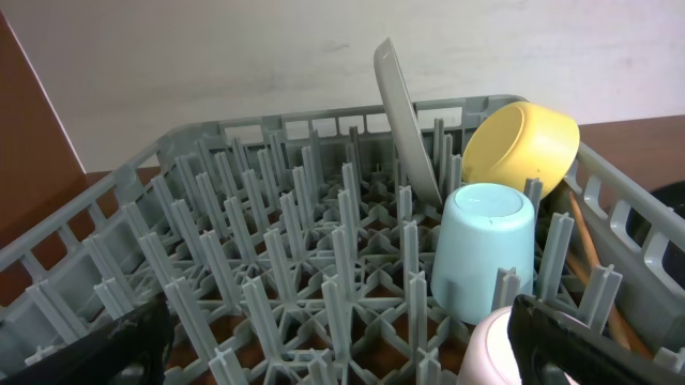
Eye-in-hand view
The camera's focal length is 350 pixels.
gap fingertips the light blue cup: 15.6cm
the yellow bowl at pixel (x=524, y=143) side relative to gripper (left/right): right
axial distance tip to the yellow bowl: 22.8cm
